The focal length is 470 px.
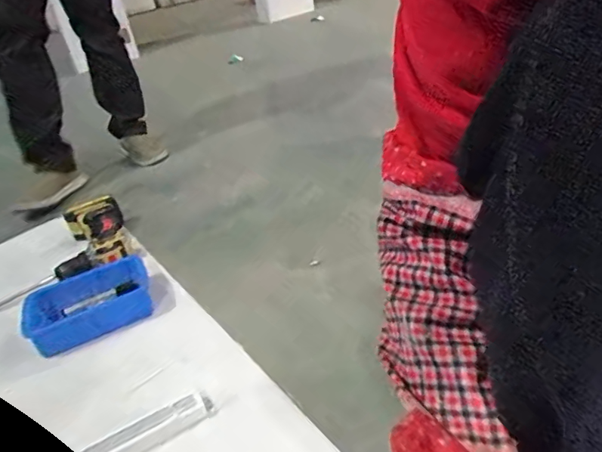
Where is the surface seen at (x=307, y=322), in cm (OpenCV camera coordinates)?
(1.0, 14.2, 69.3)

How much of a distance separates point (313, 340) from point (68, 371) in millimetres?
367

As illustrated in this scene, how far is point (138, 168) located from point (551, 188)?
3.902ft

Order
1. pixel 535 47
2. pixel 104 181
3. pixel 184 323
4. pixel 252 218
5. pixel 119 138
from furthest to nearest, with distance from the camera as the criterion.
pixel 119 138, pixel 104 181, pixel 252 218, pixel 184 323, pixel 535 47

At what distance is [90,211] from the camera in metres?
0.96

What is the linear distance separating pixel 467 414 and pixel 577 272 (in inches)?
3.90

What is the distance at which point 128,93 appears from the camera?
1272mm

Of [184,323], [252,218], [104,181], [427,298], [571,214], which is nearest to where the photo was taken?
[571,214]

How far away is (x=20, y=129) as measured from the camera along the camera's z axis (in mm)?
1110

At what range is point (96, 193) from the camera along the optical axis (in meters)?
1.20

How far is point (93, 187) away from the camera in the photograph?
118.3cm

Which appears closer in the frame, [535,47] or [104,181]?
[535,47]

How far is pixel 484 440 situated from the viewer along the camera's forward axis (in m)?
0.26

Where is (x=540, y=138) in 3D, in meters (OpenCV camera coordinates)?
(0.123, -0.045, 0.243)

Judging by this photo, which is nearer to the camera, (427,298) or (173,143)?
(427,298)

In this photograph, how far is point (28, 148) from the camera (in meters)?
1.16

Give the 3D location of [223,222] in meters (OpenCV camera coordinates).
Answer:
(-0.169, -0.007, 1.020)

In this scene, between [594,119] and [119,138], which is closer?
[594,119]

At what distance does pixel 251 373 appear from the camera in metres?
0.63

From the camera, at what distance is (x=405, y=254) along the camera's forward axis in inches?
12.79

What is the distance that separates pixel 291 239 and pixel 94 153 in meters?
0.64

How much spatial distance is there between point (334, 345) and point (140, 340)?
30.8 cm

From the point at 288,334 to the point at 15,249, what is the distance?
0.57 metres
